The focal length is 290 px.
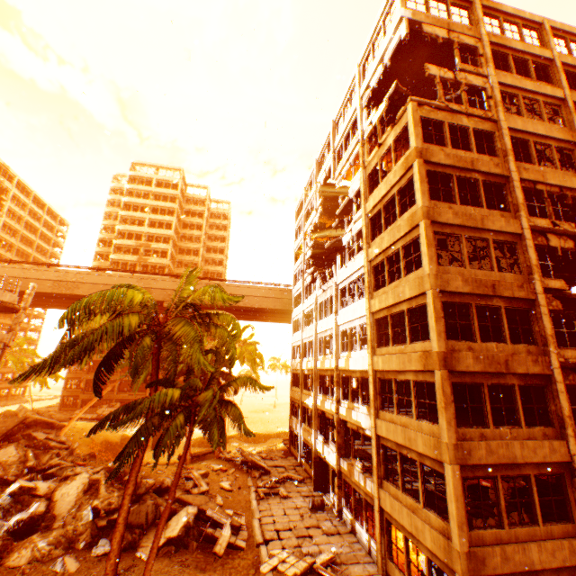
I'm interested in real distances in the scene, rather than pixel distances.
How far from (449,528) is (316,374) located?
15.1 m

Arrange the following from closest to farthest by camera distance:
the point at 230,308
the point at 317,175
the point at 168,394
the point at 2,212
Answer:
the point at 168,394 < the point at 317,175 < the point at 230,308 < the point at 2,212

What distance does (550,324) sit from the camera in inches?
471

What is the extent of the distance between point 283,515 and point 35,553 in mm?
12082

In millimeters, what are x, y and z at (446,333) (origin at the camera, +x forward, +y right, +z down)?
(22109, 12195, 3489)

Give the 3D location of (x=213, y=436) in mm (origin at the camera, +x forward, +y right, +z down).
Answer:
(8812, -2272, 4530)

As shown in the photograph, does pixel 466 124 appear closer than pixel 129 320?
No

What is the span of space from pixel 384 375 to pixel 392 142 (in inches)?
475

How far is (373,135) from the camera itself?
19.5m

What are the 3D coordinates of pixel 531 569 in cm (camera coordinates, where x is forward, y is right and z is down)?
(912, 771, 891)

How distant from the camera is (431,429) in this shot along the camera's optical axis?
34.8ft

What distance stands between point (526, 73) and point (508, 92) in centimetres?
496

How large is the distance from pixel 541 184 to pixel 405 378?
11.7 meters

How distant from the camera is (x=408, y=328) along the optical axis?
12.6 metres

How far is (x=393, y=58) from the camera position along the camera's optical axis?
57.7 ft

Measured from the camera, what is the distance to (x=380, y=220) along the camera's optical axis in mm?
18531

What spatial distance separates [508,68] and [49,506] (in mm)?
36682

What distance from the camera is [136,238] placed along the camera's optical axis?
58.5 metres

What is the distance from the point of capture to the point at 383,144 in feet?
53.0

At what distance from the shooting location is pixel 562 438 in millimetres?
10641

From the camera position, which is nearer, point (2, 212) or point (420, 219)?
point (420, 219)

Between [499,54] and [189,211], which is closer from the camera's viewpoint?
[499,54]

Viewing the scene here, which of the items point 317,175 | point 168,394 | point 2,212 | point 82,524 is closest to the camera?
point 168,394
